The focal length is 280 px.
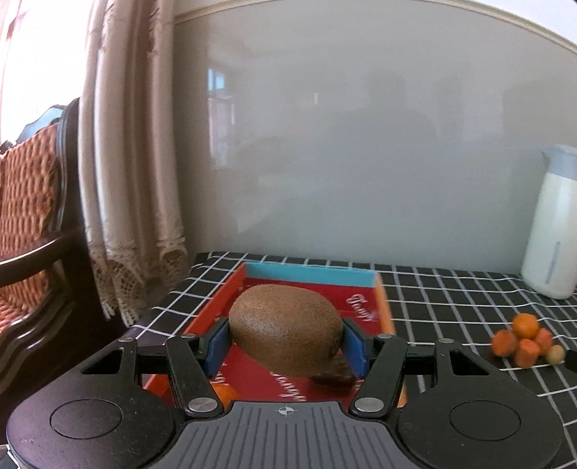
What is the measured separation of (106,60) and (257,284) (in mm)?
477

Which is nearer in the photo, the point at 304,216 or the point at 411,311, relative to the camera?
the point at 411,311

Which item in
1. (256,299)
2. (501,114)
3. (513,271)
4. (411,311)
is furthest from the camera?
(513,271)

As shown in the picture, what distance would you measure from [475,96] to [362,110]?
0.219 meters

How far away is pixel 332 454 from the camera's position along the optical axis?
42mm

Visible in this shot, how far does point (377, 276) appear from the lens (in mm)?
304

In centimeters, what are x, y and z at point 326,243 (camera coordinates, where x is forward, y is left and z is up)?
(51.8, -7.0, -1.6)

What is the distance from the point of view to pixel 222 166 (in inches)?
20.86

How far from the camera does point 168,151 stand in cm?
48.9

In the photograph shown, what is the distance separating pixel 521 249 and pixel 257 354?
0.559 metres

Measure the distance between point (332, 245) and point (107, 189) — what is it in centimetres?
42.5

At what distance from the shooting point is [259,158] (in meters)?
0.509

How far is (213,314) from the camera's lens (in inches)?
10.10

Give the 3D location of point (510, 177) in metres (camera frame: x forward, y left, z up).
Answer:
(0.397, -0.408, 0.114)

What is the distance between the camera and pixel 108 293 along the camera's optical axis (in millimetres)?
481

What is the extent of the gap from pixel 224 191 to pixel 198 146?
0.356 ft

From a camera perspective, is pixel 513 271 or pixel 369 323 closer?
pixel 369 323

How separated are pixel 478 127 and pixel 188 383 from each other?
542 millimetres

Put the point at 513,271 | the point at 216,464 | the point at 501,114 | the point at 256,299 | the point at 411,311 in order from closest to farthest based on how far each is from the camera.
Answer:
the point at 216,464, the point at 256,299, the point at 411,311, the point at 501,114, the point at 513,271

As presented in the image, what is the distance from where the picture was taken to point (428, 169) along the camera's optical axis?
0.439 meters

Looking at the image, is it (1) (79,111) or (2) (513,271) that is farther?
(2) (513,271)

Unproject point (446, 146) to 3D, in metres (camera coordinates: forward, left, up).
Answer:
(0.421, -0.273, 0.157)

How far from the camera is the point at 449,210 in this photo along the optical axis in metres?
0.446
